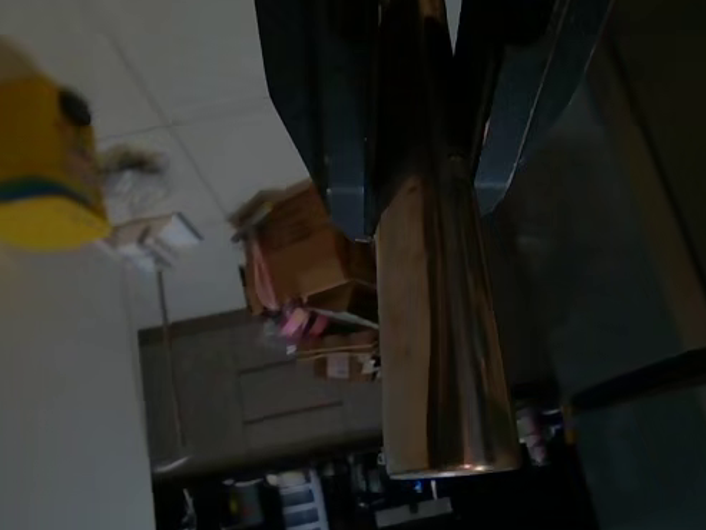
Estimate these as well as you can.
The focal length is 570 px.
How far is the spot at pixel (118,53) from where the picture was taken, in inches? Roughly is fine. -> Close to 38in.
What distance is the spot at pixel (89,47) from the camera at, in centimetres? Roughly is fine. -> About 95cm from the camera.
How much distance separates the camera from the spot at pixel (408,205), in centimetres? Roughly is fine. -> The spot at pixel (408,205) sits about 7cm away.
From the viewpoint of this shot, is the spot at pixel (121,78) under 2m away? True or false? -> true
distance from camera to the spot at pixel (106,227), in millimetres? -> I'd estimate 1028mm.
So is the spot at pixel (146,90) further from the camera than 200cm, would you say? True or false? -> false
